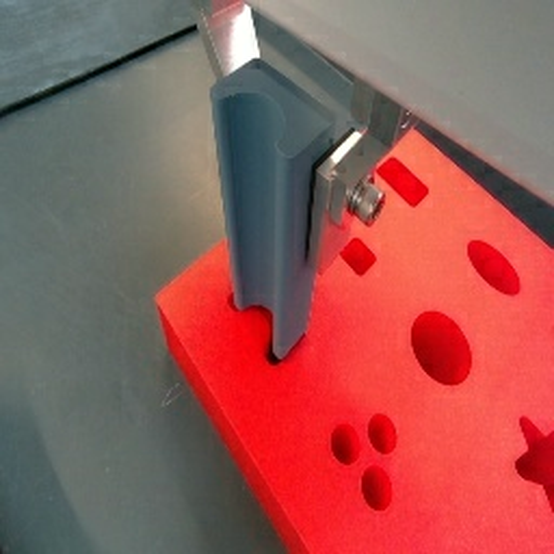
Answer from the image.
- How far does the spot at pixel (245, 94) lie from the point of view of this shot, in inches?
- 4.5in
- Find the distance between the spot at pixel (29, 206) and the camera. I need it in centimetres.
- 26.8cm
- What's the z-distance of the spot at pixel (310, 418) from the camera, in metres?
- 0.169m
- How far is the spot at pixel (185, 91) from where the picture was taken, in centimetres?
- 34.9cm
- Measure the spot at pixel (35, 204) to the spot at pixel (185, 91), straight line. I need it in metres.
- 0.163m
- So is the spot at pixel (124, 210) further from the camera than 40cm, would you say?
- no
